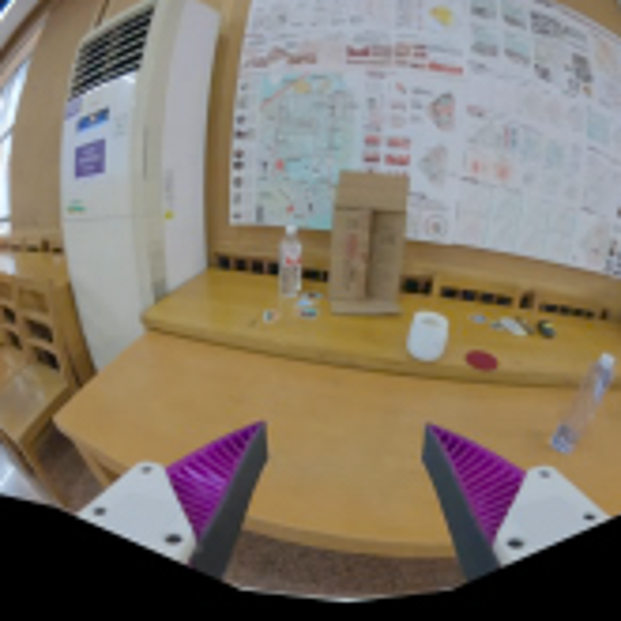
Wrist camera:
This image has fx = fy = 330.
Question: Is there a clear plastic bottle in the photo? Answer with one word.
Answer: Yes

Question: In terms of distance to the camera, which is greater: the brown cardboard box at (370, 242) or the white cup at (427, 336)?
Answer: brown cardboard box

Question: Looking at this photo, is the wooden table at (340, 449) or the spot at pixel (88, 175) farther from where the picture was taken?
Answer: spot at pixel (88, 175)

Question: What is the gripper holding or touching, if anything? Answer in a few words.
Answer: Nothing, it is empty.

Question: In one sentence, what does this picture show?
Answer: A gripper with two purple-ribbed fingers is open in front of a wooden table, with various objects on and behind it and a large printed sheet on the wall.

Question: Guess how far the tall white air conditioner at (122, 141) is from the lens. Give it in cm. Leave out the unit.
Answer: 74.8

Question: how far is the brown cardboard box at (370, 242) from the tall white air conditioner at (122, 141) in real life
Give it in cm. Leave out the unit.
Answer: 84.0

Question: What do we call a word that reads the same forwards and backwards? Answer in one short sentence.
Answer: It is called a palindrome.

